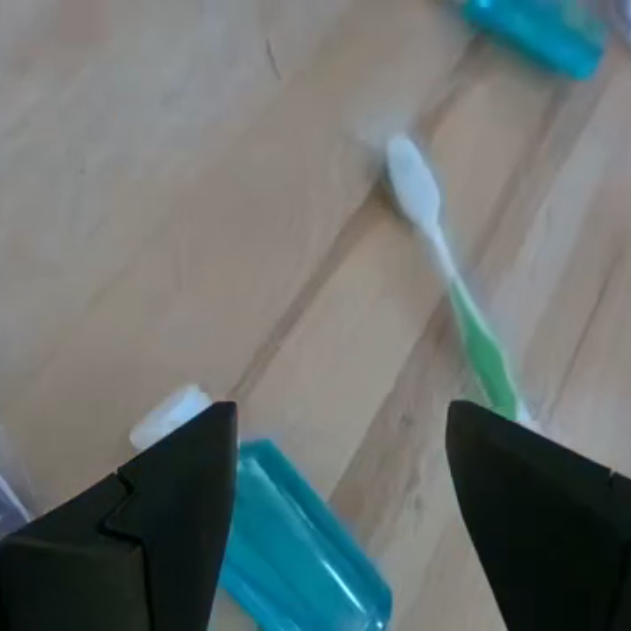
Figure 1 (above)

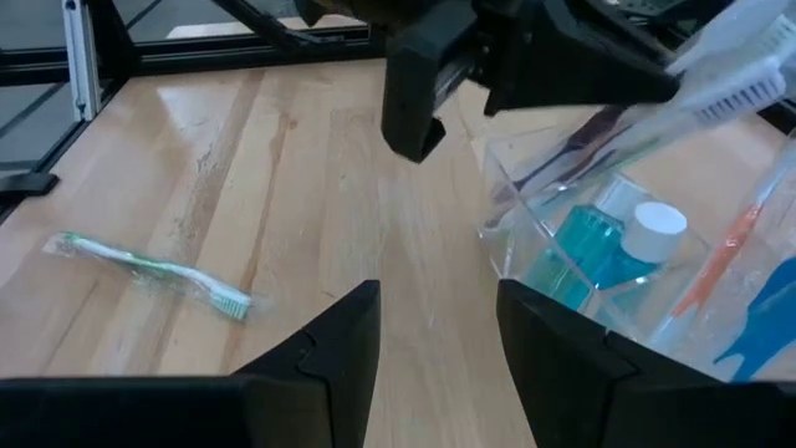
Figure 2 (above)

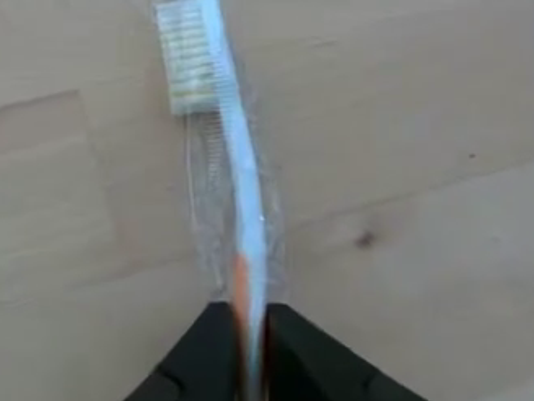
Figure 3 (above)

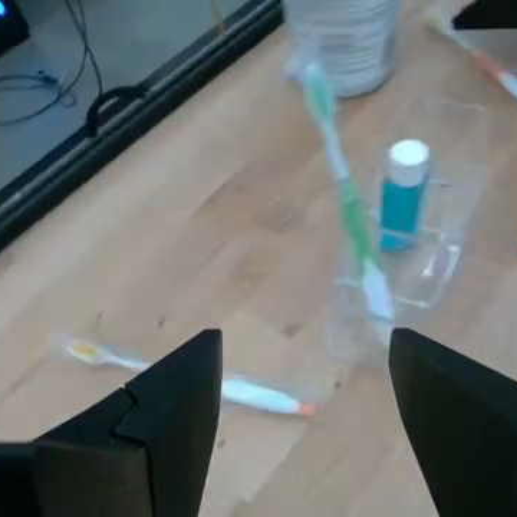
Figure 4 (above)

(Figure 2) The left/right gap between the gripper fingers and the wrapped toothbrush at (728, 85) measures 0.121 m to the right.
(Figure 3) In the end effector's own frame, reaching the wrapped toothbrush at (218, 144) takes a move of 0.006 m to the left, 0.036 m up and 0.007 m forward.
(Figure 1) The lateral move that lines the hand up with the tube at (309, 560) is 0.004 m to the left.
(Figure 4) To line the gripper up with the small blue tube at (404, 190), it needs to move 0.081 m to the right.
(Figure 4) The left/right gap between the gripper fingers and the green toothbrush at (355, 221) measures 0.044 m to the right.
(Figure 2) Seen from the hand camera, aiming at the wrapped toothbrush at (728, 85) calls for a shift up.
